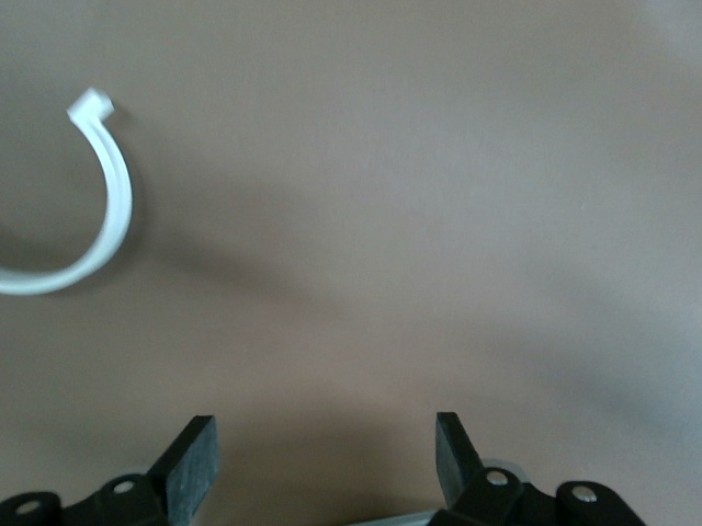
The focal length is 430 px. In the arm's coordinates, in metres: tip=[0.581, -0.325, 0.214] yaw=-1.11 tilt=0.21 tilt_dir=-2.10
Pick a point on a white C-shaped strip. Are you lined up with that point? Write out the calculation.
White C-shaped strip: pixel (93, 106)
Going straight down, the gripper lands at: (314, 275)
Error right in the picture ≈ -0.159 m
Error up in the picture ≈ 0.140 m
Picture right, in the arm's axes = (cos(yaw), sin(yaw)) = (cos(-1.11), sin(-1.11)) = (0.445, -0.896)
Picture up, in the arm's axes = (-sin(yaw), cos(yaw)) = (0.896, 0.445)
Move = error right · picture right + error up · picture up = -0.159 · (0.445, -0.896) + 0.140 · (0.896, 0.445) = (0.055, 0.205) m
Goal = tip + move = (0.581, -0.325) + (0.055, 0.205) = (0.636, -0.120) m
Distance to move = √(0.055² + 0.205²) = 0.212 m
Lined up (within 0.02 m)? 0.212 ≥ 0.02, so no
